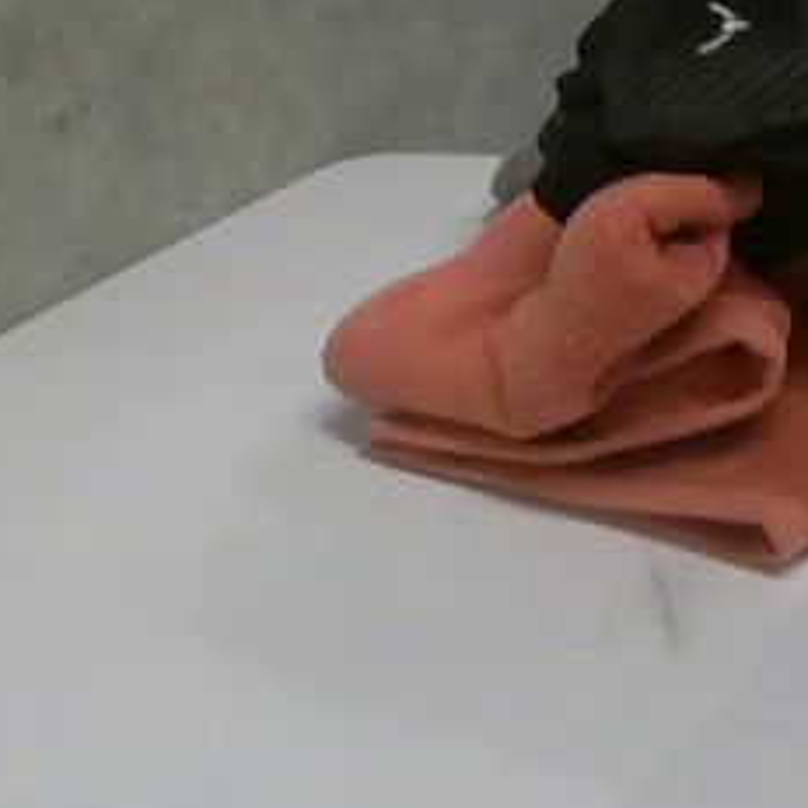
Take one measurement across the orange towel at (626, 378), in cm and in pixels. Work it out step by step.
Physical size ≈ 12.1 cm
Edge pixels: (589, 510), (683, 177)
Size in pixels = √((683 − 589)² + (510 − 177)²) = 346 px
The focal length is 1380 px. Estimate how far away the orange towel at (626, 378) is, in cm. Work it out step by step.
Distance = focal length × physical size / size in pixels = 1380 × 12.1 / 346 = 48.3 cm
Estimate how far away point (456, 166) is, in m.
0.936
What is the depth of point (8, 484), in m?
0.627
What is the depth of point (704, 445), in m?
0.470
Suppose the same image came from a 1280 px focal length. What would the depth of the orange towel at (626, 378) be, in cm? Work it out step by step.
Distance = focal length × physical size / size in pixels = 1280 × 12.1 / 346 = 44.8 cm
